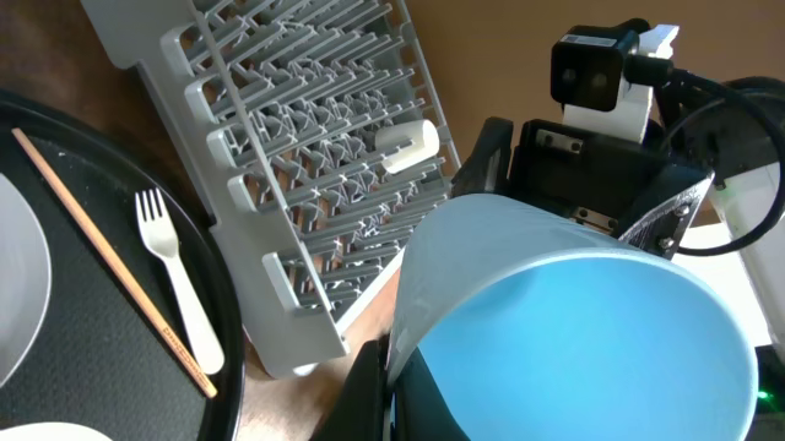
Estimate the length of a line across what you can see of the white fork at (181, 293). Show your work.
Real span ≈ 16.0 cm
Endpoints: (142, 192), (212, 372)
Apparent span = √((212 - 142)² + (372 - 192)²) = 193 px
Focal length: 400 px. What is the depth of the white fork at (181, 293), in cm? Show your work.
Distance from the camera = focal length × real span / apparent span = 400 × 16.0 / 193 = 33.2 cm
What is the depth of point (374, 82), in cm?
64.3
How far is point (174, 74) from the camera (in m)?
0.318
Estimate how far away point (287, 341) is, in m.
0.367
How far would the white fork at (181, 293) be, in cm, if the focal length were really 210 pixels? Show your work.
Distance from the camera = focal length × real span / apparent span = 210 × 16.0 / 193 = 17.4 cm
